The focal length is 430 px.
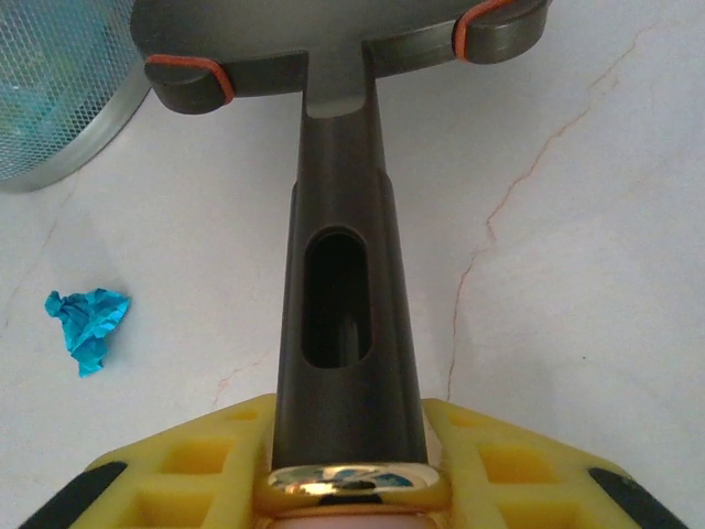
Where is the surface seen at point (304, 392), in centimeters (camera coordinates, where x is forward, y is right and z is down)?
(6.9, -0.7, 2.0)

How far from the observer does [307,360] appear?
0.235ft

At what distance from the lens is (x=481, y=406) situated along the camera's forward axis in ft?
0.533

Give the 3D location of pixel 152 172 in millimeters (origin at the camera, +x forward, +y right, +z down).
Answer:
(254, -116, -54)

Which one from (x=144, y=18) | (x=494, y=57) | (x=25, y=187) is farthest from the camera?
(x=25, y=187)

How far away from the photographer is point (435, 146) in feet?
0.649

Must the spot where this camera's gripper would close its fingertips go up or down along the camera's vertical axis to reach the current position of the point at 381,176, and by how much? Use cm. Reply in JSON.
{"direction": "up", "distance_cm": 5.2}

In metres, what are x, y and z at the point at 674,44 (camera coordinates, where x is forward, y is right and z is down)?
(0.175, 0.132, -0.090)

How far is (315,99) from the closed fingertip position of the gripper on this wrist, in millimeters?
75

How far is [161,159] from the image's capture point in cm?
25.4

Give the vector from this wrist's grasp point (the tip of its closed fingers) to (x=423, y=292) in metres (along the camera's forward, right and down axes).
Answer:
(0.088, 0.029, -0.022)

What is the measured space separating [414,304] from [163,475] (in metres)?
0.131

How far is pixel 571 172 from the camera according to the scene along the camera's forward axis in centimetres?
17.5

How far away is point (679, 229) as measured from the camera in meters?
0.157

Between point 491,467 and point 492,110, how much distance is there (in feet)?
0.542

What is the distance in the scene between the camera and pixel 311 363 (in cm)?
7.2

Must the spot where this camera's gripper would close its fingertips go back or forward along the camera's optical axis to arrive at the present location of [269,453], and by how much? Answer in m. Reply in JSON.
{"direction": "back", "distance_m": 0.020}

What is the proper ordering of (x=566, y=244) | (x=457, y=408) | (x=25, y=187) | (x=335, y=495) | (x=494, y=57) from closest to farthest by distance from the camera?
(x=335, y=495) → (x=457, y=408) → (x=494, y=57) → (x=566, y=244) → (x=25, y=187)

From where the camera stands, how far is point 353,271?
0.085 m

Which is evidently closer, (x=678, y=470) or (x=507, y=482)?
(x=507, y=482)

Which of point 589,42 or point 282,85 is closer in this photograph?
point 282,85

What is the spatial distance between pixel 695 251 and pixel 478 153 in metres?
0.088

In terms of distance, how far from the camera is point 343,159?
9.1 cm

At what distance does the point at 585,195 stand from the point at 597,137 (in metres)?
0.026

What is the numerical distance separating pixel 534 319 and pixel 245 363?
0.127 m

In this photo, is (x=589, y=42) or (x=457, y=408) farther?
(x=589, y=42)

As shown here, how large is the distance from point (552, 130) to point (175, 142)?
20.2 cm
